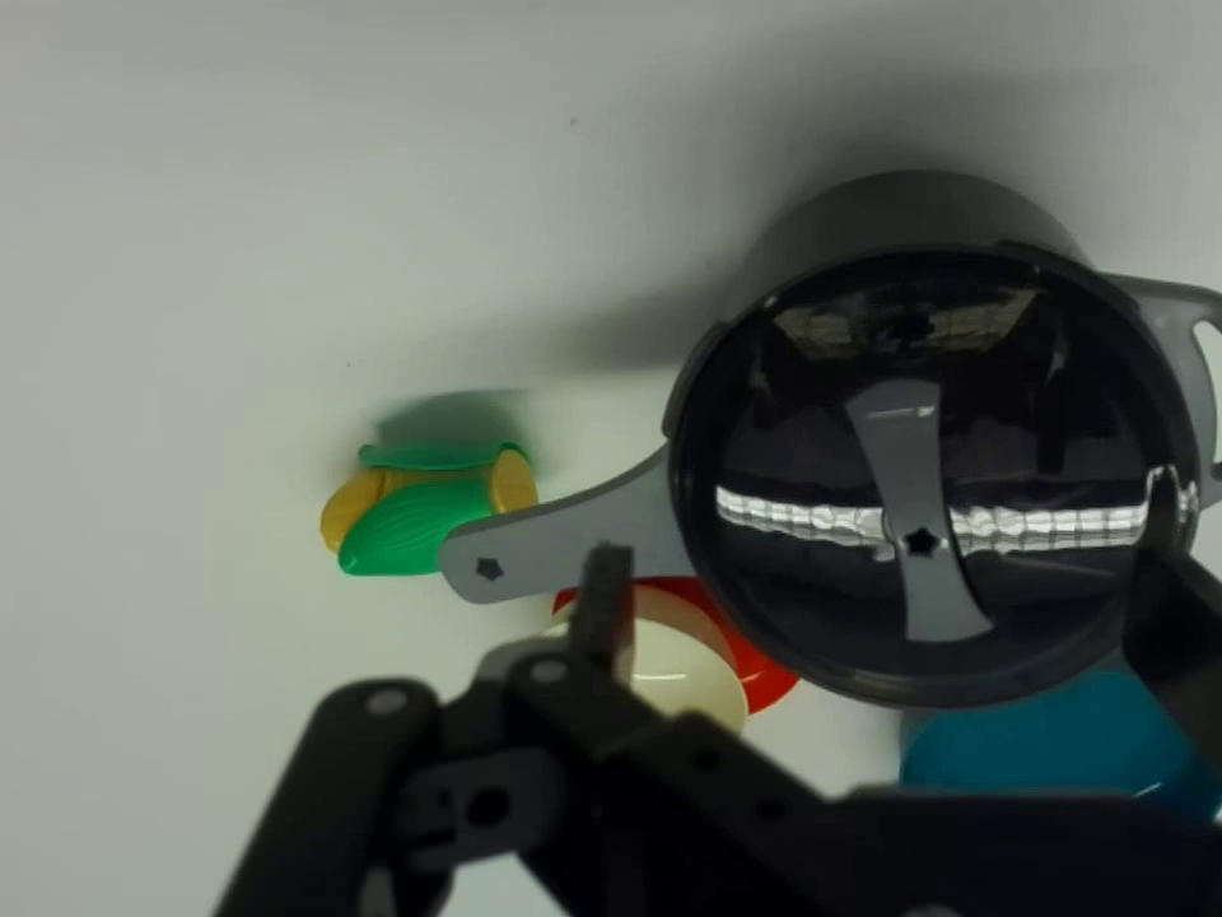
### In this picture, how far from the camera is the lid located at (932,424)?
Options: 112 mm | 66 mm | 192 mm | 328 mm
192 mm

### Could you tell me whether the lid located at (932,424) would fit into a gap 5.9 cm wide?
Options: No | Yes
No

